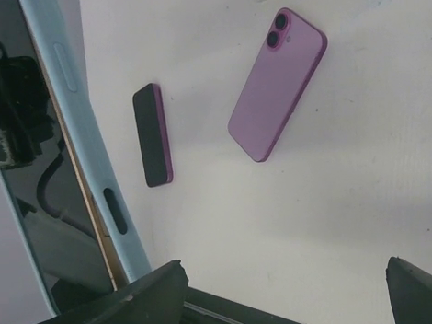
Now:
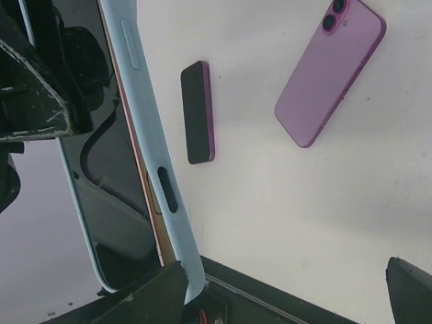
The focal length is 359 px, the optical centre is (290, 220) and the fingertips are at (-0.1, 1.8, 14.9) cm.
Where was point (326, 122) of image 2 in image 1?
[279, 136]
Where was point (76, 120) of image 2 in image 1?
[17, 149]
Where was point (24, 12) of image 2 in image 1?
out of view
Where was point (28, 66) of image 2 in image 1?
out of view
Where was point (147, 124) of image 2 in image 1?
[88, 145]
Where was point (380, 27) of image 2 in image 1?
[322, 41]
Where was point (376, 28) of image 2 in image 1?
[318, 42]
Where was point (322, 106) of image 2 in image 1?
[273, 120]
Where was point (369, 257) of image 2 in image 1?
[332, 266]
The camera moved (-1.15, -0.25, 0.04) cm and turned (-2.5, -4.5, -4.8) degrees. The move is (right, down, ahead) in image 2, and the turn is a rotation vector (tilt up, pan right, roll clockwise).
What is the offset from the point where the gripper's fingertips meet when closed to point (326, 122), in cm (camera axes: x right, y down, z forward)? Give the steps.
Match in image 1: (279, 136)
Lens distortion: small
Corrected for the turn = (279, 136) rotated by (2.5, 4.5, 4.8) degrees = (315, 120)
Parallax in x = 315 - 326 = -11 px
Pixels from centre = 315 - 290 = 25 px
Depth = (focal length × move right - pixels from centre × move ahead) / parallax = (359 × (-1.15) - 25 × 0.04) / (-11) = (-412.85 - 1) / (-11) = -413.85 / (-11) = 37.6 cm
Right of the camera = (x - centre x) × depth / focal length = (326 - 290) × 37.6 / 359 = 3.8 cm
Down from the camera = (y - centre y) × depth / focal length = (122 - 220) × 37.6 / 359 = -10.3 cm
Offset = (right, down, depth) - fingertips = (3.8, -10.3, 37.6) - (-0.1, 1.8, 14.9) = (3.9, -12.1, 22.7) cm
Between the fingers? no
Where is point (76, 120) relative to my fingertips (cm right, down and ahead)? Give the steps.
Match in image 1: (17, 149)
Lens distortion: too large to triangulate
Depth ≈ 16.7 cm
Right of the camera ≈ -10.1 cm
Down from the camera ≈ -4.7 cm
Offset = (right, down, depth) - fingertips = (-10.1, -4.7, 16.7) - (-0.1, 1.8, 14.9) = (-10.0, -6.5, 1.8) cm
Between the fingers? no
